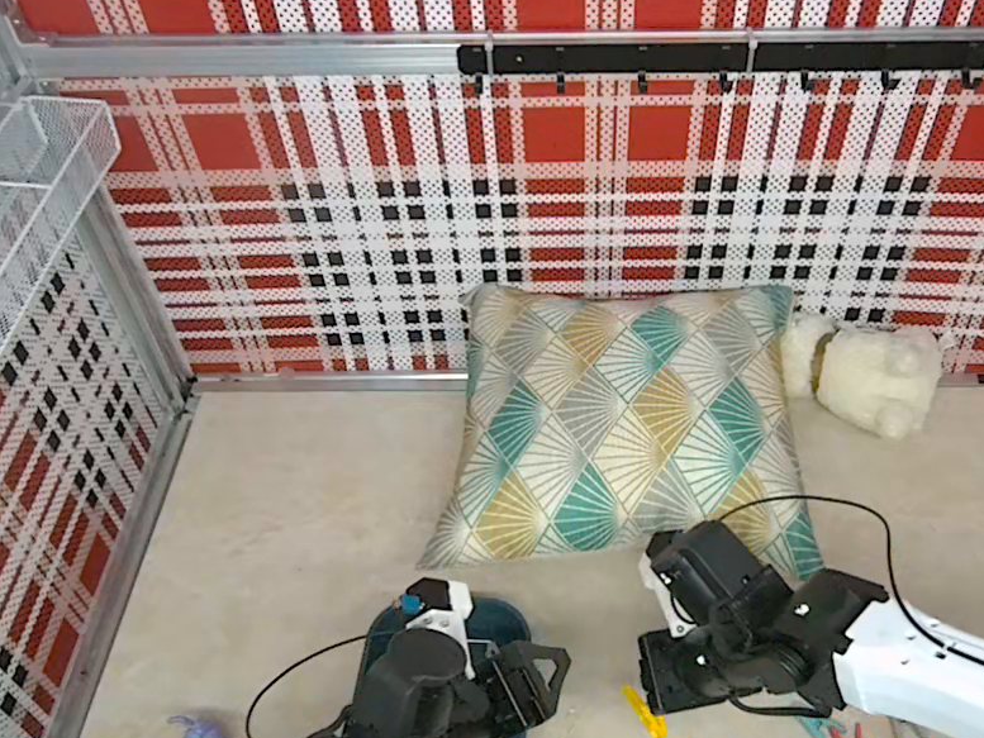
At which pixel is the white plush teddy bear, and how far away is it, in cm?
(863, 382), 113.0 cm
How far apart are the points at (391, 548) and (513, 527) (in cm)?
20.5
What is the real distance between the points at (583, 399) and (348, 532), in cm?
32.9
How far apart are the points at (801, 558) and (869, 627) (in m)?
0.361
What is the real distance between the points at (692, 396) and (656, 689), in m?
0.360
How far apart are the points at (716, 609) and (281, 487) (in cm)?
67.8
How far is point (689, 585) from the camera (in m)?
0.668
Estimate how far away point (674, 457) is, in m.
0.950
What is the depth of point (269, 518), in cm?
110.3
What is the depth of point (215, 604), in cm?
102.8
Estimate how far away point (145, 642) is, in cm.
99.2
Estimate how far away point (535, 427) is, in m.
0.984
